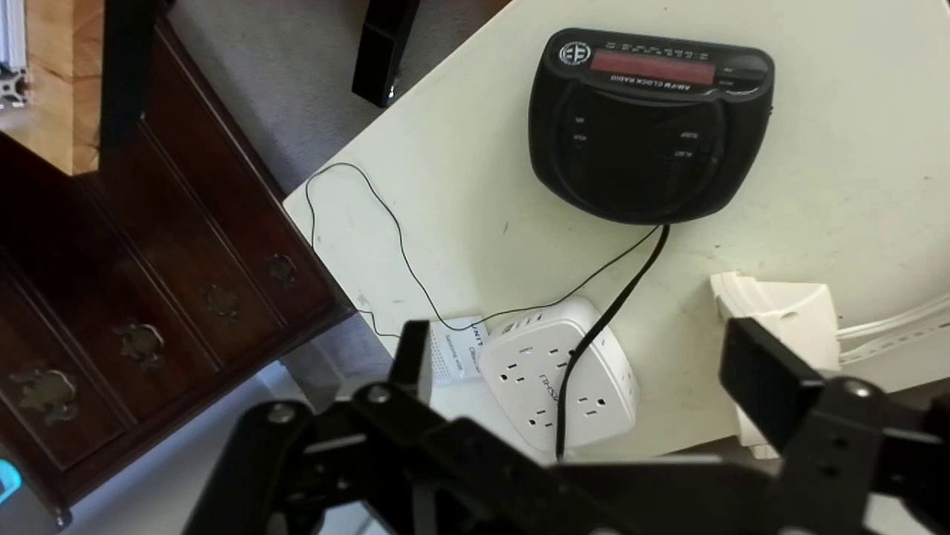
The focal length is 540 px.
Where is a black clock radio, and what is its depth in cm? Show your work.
Location: (645, 140)
Edge pixels: (529, 117), (762, 144)
Apparent size = √((762 - 529)² + (144 - 117)²) = 235 px
Real size ≈ 13.4 cm
Distance = focal length × real size / apparent size = 540 × 13.4 / 235 = 30.8 cm
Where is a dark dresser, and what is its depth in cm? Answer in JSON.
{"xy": [185, 296], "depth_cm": 116.7}
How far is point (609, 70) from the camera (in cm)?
31.4
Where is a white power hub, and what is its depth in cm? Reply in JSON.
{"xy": [531, 380], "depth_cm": 41.9}
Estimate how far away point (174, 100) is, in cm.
122.6
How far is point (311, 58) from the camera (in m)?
1.23
